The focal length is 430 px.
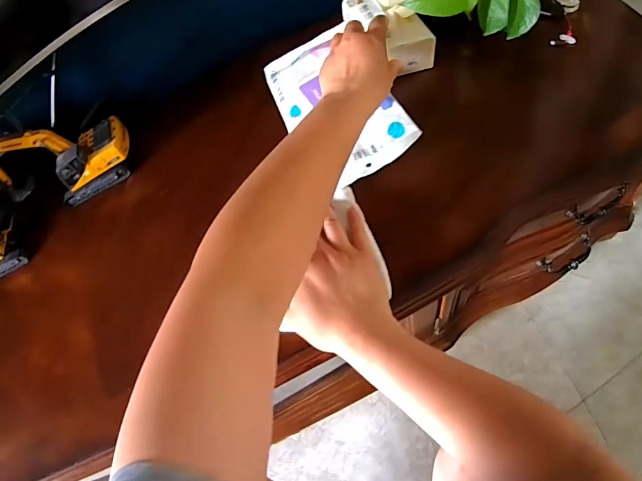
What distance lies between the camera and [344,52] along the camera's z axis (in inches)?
16.77

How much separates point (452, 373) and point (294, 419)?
0.51 meters

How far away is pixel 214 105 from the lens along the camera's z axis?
0.59m

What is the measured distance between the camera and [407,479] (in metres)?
0.76

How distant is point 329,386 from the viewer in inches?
28.70

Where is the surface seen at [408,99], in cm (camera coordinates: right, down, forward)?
(10.9, -18.2, 51.6)

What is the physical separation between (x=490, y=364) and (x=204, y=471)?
0.82 m

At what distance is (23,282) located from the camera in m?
0.57

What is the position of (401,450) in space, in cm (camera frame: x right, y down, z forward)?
(16.1, 42.8, 78.1)

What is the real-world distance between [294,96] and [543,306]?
0.72m

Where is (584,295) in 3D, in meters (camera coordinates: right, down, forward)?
(0.615, 0.121, 0.851)

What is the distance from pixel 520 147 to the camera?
526 mm

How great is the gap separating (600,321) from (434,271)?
66.6 centimetres

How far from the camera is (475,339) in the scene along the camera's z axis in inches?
35.03

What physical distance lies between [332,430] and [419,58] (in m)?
0.74

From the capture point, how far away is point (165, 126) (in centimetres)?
59.8

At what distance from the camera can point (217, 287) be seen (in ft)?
0.87

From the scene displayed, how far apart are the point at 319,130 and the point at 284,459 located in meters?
0.76
